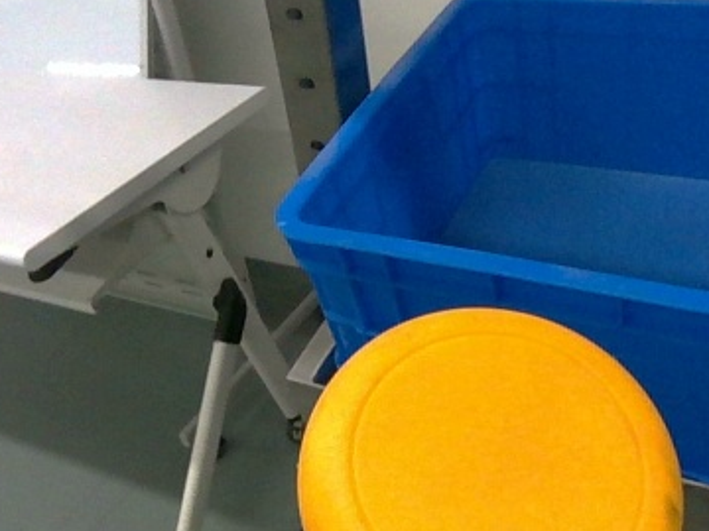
Q1. The yellow button at (x=487, y=490) nearer to the lens than the spot at pixel (x=499, y=172)? Reply YES or NO.
A1. YES

Q2. Which of these two is further from the camera: the spot at pixel (x=144, y=79), the spot at pixel (x=485, y=384)?
A2. the spot at pixel (x=144, y=79)

Q3. Please report the distance between the lens and the spot at pixel (x=595, y=522).
A3. ~2.7 inches

Q4. The spot at pixel (x=398, y=396) is it farther from camera than the spot at pixel (x=664, y=278)? Reply YES or NO.
A4. NO

